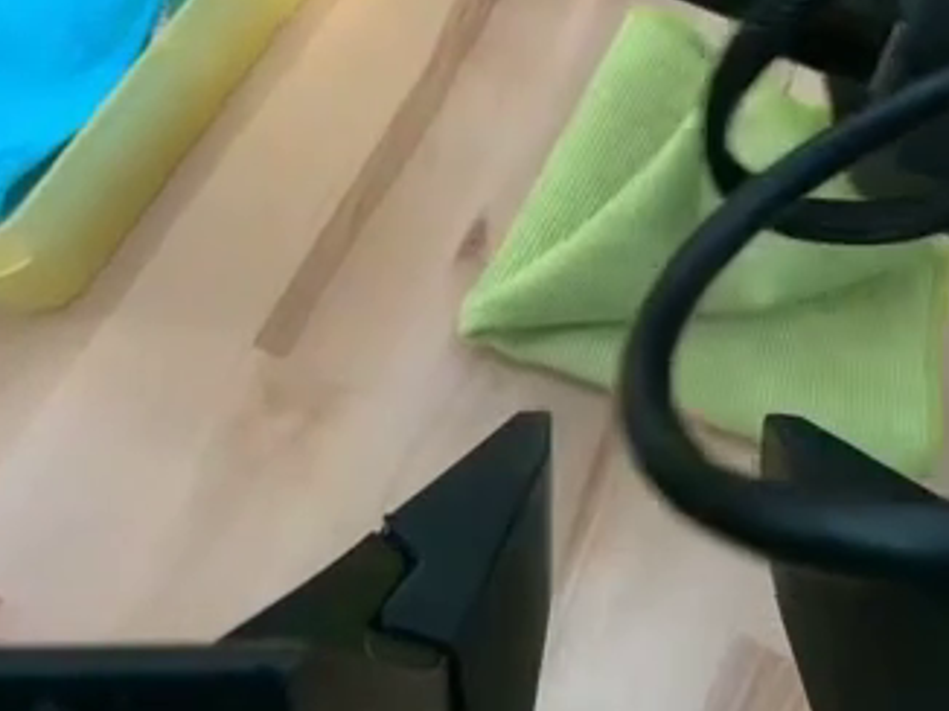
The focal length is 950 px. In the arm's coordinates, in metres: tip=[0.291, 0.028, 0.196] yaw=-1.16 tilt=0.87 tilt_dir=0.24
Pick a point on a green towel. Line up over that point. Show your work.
Green towel: pixel (813, 342)
Where the gripper would land: (482, 665)
Error right in the image ≈ 0.113 m
Error up in the image ≈ 0.109 m
Image right, in the arm's axes = (cos(yaw), sin(yaw)) = (cos(-1.16), sin(-1.16)) = (0.399, -0.917)
Image up, in the arm's axes = (-sin(yaw), cos(yaw)) = (0.917, 0.399)
Move = error right * image right + error up * image up = 0.113 * (0.399, -0.917) + 0.109 * (0.917, 0.399) = (0.145, -0.060) m
Target = tip + move = (0.291, 0.028) + (0.145, -0.060) = (0.436, -0.032) m
Distance to move = sqrt(0.145^2 + (-0.060)^2) = 0.157 m
Lined up to begin with (within 0.02 m)? 0.157 >= 0.02, so no
